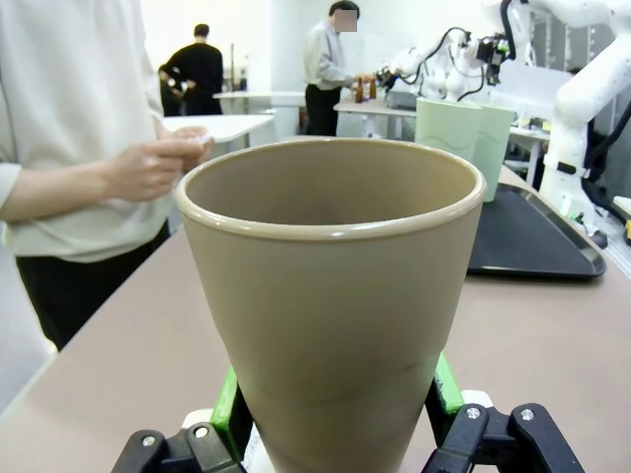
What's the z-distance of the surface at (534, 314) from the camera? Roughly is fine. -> 30 cm.
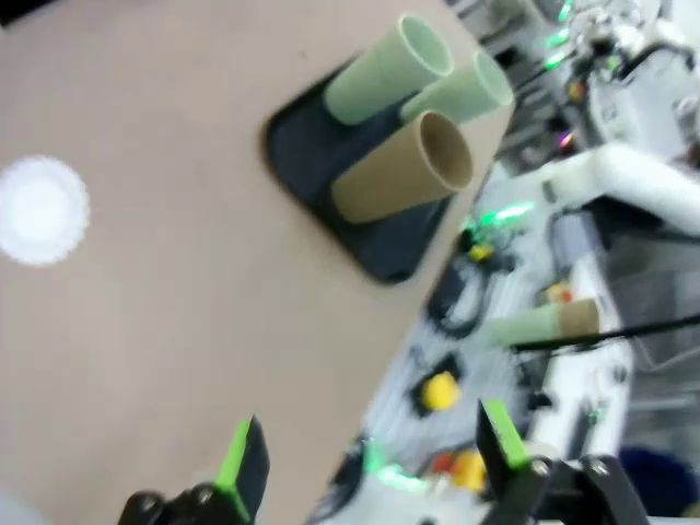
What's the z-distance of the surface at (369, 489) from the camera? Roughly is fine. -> 52 cm.
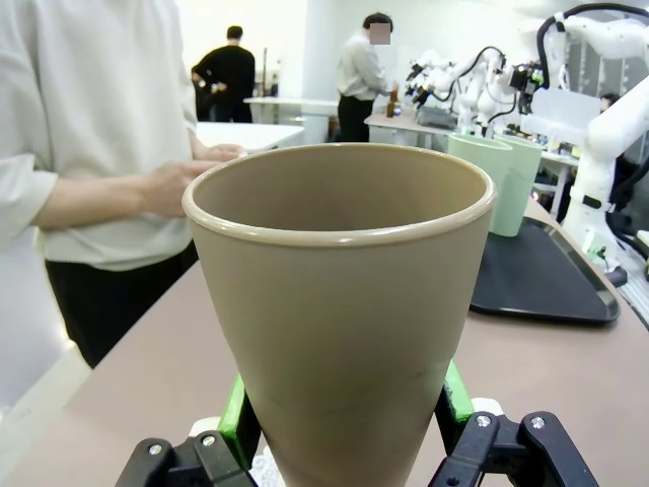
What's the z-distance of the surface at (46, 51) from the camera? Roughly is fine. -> 31 cm.
